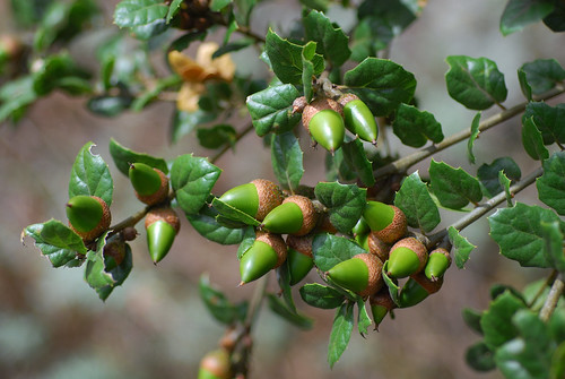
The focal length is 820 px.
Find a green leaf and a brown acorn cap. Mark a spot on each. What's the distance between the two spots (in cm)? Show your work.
Green leaf: pixel (381, 85), depth ≈ 27.2 cm
Brown acorn cap: pixel (101, 223), depth ≈ 26.4 cm
Offset in the image plane ≈ 10.1 cm
Depth offset = 27.2 - 26.4 = 0.8 cm
Total distance = sqrt(offset in the image plane^2 + depth offset^2) = sqrt(10.1^2 + 0.8^2) = 10.1 cm
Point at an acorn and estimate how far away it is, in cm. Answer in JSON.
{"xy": [254, 197], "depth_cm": 26.2}
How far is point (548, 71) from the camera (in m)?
0.306
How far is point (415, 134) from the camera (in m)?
0.288
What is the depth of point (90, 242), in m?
0.266
